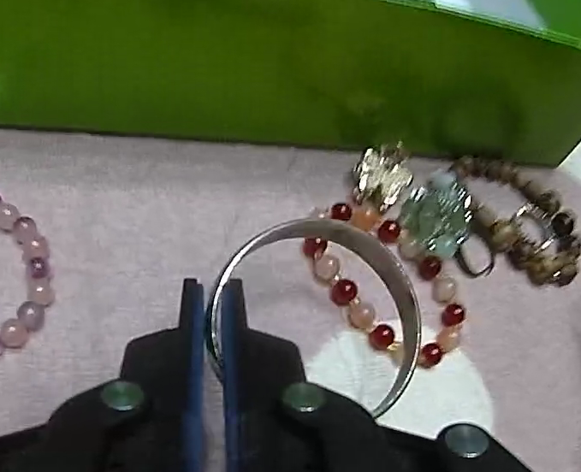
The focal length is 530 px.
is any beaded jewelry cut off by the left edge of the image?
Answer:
Yes, a string of pinkish-purple beads.
What is the depth value of the point at x=415, y=74 in inches? Leave out the unit.
Answer:
6.8
Is the camera closer to the green charm located at x=436, y=215 than to the green box located at x=252, y=44?
Answer:
no
Which would the camera see as farther away: the point at x=469, y=175 or the point at x=530, y=398?
Answer:
point at x=469, y=175
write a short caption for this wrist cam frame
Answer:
A dark gripper holds a silver-colored ring-shaped band above beaded jewelry on a pale pinkish surface.
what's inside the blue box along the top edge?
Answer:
The box is green, not blue, and its contents can't be made out.
